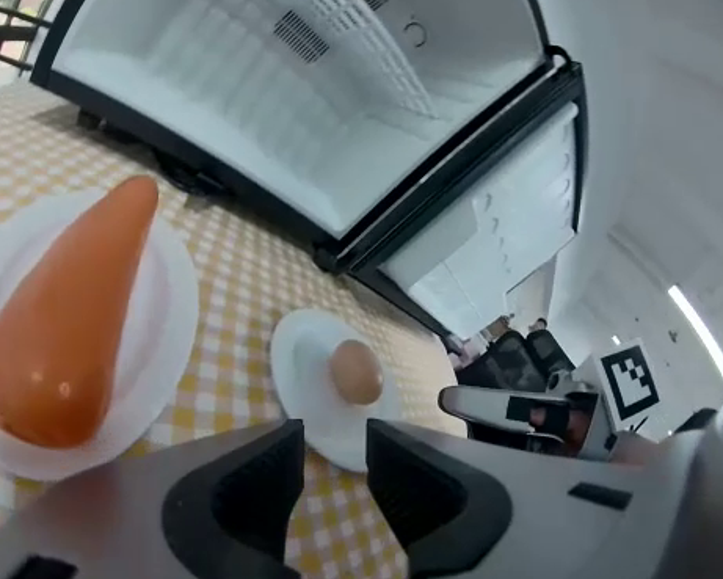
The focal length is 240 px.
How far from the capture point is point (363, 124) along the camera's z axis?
0.389 meters

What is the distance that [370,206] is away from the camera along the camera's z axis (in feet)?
1.036

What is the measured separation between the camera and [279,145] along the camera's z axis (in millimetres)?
377

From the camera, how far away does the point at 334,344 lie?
0.774 ft

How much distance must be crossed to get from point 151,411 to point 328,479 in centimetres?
11.3

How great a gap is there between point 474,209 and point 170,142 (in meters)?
0.342

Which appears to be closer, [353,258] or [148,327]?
[148,327]

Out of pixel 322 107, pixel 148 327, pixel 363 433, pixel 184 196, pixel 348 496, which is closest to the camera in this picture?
pixel 148 327

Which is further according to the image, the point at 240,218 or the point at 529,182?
the point at 529,182

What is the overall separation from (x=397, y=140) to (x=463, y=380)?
1.284 metres

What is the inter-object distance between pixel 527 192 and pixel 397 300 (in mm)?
279

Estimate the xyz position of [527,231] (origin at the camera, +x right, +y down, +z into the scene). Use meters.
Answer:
(0.320, -0.113, 0.410)

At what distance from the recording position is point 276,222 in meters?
0.281

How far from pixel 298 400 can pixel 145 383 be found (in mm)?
100

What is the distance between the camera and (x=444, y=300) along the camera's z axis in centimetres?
41.1

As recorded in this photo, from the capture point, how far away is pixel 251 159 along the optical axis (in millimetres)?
245

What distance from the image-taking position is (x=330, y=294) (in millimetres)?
309

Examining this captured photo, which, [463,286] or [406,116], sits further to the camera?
[463,286]

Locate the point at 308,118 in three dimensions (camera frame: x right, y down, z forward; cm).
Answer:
(-8.8, -30.9, 36.9)

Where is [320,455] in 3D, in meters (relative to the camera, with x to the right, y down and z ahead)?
(-0.025, 0.111, 0.136)

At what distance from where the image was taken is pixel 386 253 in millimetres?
317

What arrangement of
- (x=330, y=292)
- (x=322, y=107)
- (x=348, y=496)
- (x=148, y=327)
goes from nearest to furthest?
(x=148, y=327) → (x=348, y=496) → (x=330, y=292) → (x=322, y=107)

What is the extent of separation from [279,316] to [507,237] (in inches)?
16.22
